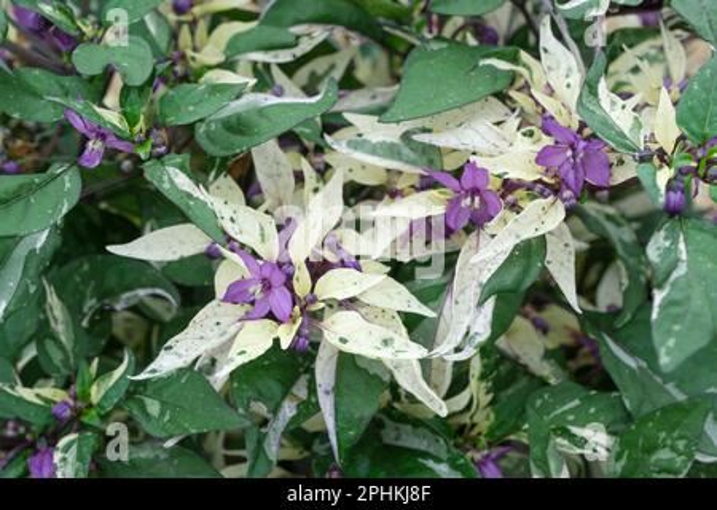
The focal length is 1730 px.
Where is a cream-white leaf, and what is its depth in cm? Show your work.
Location: (327, 389)
Edge pixels: (324, 341), (336, 461)
Apparent span = √((336 − 324)² + (461 − 341)²) = 121 px
Physical span ≈ 3.6 cm
Distance from the camera = focal length × physical span / apparent span = 1730 × 3.6 / 121 = 51.5 cm
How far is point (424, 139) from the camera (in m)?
0.527
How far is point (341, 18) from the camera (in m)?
0.586
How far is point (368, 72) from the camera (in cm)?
66.8
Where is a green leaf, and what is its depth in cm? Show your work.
Location: (258, 120)
Edge pixels: (196, 139), (336, 94)
Apparent span = √((336 − 196)² + (139 − 94)²) = 147 px
Physical span ≈ 4.4 cm
Distance from the camera = focal length × physical span / apparent span = 1730 × 4.4 / 147 = 51.8 cm
